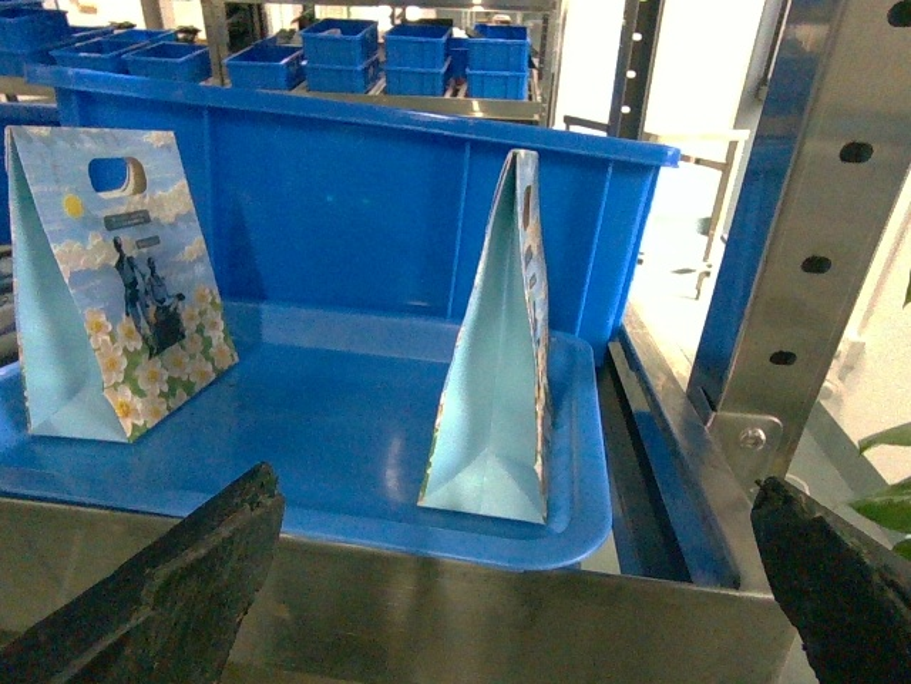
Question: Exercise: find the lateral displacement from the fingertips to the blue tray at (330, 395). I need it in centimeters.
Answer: 10 cm left.

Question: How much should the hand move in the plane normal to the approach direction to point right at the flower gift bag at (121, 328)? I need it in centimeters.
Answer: 19 cm left, then 7 cm down.

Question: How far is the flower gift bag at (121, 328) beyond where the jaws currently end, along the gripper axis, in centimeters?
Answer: Roughly 19 cm.

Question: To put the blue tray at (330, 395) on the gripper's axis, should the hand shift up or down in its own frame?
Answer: Down.

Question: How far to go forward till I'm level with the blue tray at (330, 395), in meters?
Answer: Roughly 0.23 m.

